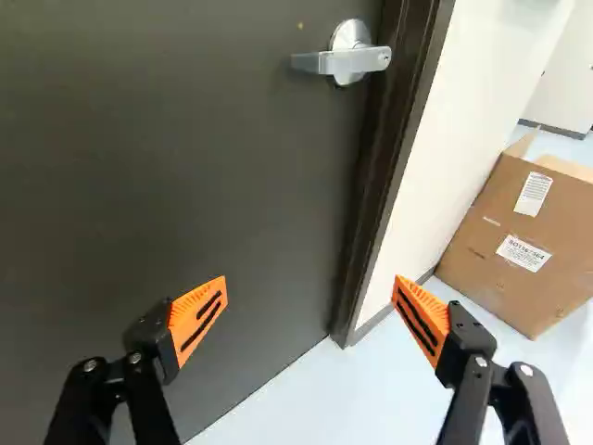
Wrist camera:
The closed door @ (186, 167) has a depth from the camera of 307 mm.
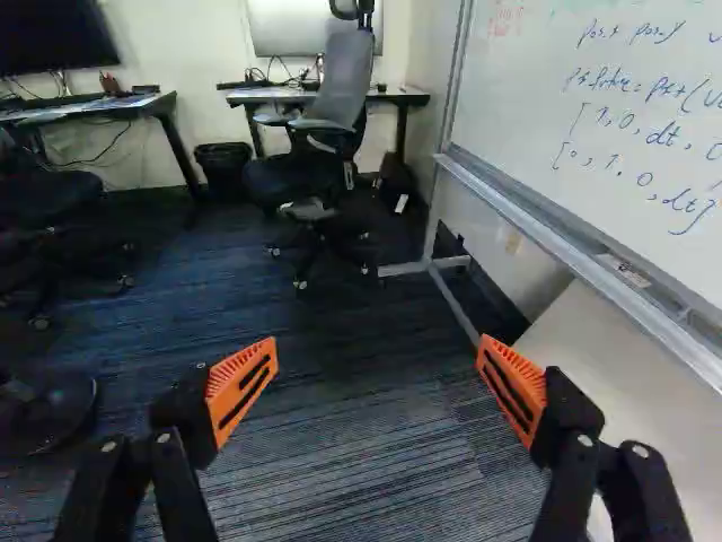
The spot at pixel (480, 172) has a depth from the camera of 878 mm.
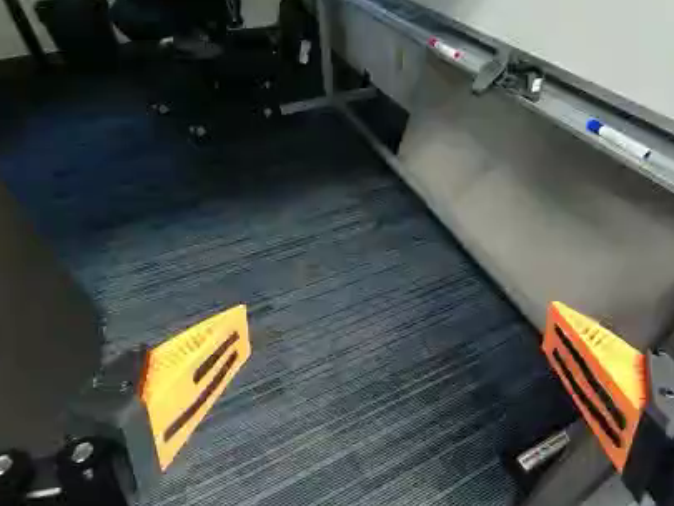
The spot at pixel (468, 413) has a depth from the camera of 989 mm.
